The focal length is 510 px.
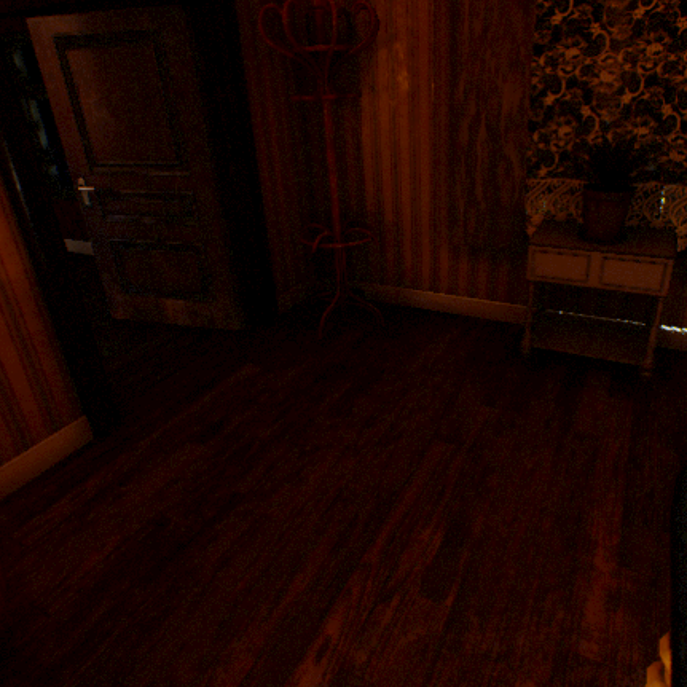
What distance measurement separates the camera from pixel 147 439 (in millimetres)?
3042

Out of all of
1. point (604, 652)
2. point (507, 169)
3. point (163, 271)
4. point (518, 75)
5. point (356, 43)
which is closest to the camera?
point (604, 652)

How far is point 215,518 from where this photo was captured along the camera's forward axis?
8.08 ft

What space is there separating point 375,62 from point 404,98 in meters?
0.33

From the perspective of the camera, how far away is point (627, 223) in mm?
3856

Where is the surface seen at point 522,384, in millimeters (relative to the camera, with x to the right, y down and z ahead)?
(1149, 254, 3178)

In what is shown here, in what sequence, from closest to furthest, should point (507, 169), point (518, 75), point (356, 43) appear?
point (518, 75) → point (507, 169) → point (356, 43)

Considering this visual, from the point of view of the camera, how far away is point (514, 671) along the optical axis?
1.73 metres

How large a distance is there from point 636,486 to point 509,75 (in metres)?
2.50

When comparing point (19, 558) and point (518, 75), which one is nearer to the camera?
point (19, 558)

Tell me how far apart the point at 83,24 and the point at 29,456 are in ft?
9.05

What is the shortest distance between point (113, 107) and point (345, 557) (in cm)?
332

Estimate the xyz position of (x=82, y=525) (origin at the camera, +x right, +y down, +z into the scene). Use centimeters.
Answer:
(-118, 82, 252)

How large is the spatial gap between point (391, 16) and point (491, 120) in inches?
40.3

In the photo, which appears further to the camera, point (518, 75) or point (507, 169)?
point (507, 169)

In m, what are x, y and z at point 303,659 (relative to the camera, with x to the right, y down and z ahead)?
(-0.12, 1.08, 1.86)

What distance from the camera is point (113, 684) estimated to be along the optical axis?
6.12ft

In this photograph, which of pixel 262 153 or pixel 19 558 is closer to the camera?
pixel 19 558

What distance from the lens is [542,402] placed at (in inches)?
118

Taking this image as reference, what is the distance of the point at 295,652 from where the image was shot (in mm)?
1881

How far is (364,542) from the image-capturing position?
2254 mm

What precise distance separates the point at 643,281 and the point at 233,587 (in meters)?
2.58

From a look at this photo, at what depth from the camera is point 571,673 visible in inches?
67.0
